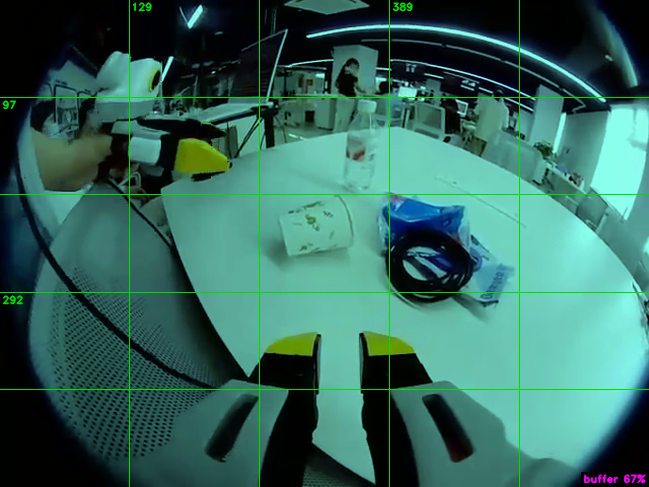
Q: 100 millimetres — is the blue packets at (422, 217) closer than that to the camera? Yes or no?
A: no
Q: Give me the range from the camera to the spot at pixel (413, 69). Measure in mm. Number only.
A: 2489
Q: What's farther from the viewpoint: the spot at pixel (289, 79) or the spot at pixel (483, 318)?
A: spot at pixel (289, 79)
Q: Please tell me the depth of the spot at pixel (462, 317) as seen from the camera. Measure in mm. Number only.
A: 208
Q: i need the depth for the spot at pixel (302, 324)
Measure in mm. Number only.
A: 200
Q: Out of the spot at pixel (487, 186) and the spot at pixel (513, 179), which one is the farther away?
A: spot at pixel (513, 179)
